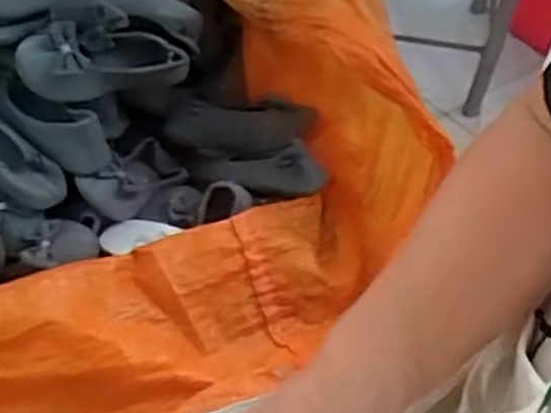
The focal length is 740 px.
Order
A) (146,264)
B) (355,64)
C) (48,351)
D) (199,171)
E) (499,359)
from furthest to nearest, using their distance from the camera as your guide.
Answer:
1. (199,171)
2. (355,64)
3. (146,264)
4. (48,351)
5. (499,359)

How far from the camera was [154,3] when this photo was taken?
1.046 meters

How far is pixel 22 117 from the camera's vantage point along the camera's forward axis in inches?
38.20

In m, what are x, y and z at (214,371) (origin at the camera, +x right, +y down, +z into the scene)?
(-0.072, 0.196, 0.867)

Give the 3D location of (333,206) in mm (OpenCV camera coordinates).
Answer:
(83, 1, 1117)

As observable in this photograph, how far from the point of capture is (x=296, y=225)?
3.278 feet

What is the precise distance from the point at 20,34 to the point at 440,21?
84.0cm

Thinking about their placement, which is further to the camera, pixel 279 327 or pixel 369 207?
pixel 369 207

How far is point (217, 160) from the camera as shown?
1.147 m

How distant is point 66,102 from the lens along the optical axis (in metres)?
0.990

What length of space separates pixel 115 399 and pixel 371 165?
0.566 metres

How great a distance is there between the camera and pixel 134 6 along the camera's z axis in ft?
3.344

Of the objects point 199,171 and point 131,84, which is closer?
point 131,84

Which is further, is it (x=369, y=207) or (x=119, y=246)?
(x=369, y=207)

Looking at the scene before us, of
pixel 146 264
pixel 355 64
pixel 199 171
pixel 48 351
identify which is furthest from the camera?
pixel 199 171

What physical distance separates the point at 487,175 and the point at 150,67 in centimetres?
69.6

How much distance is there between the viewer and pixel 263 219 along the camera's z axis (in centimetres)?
97.4

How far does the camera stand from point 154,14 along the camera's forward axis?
41.08 inches

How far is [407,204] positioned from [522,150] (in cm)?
69.0

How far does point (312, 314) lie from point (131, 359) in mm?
263

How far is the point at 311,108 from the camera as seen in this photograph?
1195 mm

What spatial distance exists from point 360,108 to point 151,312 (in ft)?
1.517

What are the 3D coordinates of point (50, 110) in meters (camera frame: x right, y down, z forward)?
(-0.307, -0.131, 0.998)
